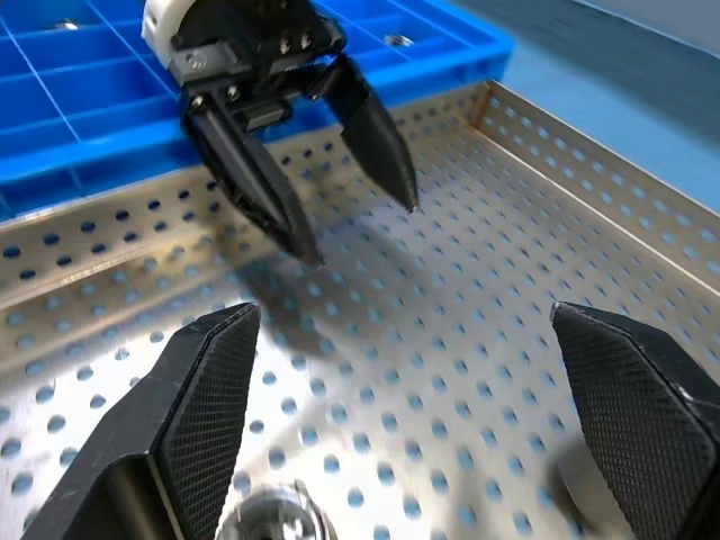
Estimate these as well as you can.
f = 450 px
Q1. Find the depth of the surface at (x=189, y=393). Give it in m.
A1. 0.065 m

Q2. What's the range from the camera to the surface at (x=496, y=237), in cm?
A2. 26.6 cm

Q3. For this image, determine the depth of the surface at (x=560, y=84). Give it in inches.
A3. 15.9 in

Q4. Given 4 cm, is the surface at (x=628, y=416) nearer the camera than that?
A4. nope

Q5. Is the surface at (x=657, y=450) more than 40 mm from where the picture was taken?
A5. yep

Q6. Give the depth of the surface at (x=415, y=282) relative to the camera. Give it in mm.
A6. 235 mm

